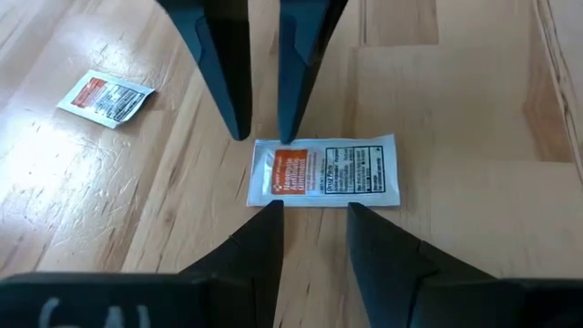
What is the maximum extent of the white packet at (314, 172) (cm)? 6.4
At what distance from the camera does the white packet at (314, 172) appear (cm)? 13.0
